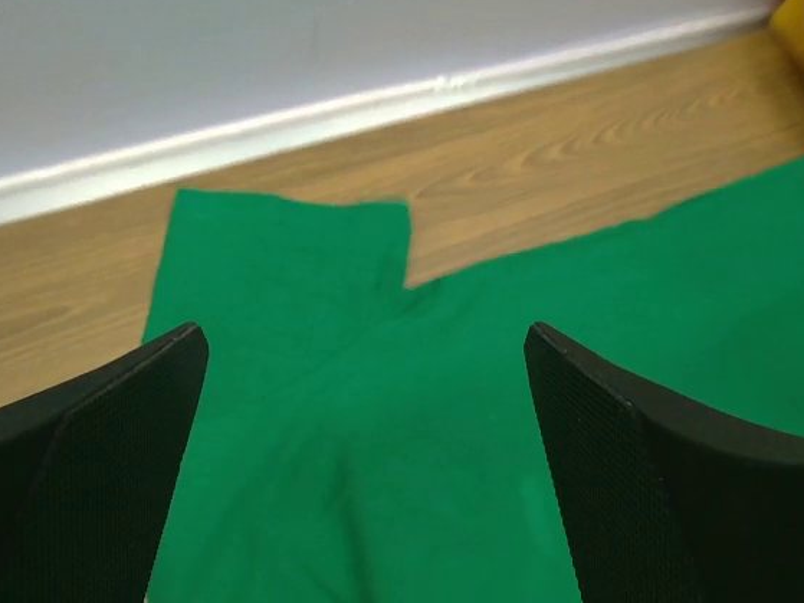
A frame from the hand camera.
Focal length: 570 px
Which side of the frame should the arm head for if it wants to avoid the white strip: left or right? Right
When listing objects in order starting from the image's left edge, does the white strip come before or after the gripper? Before
